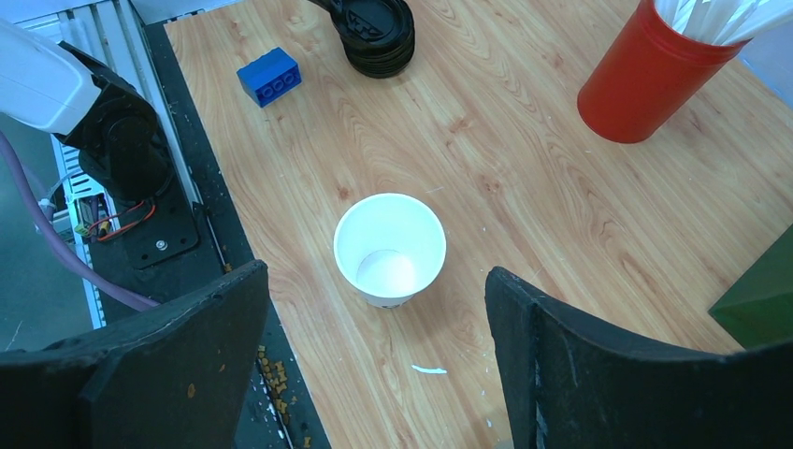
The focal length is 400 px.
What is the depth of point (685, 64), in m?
0.383
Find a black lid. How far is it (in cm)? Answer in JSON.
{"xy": [372, 22], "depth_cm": 48.4}
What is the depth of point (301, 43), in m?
0.543
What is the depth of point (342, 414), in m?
0.368
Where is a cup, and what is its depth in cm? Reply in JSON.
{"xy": [389, 238], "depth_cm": 39.6}
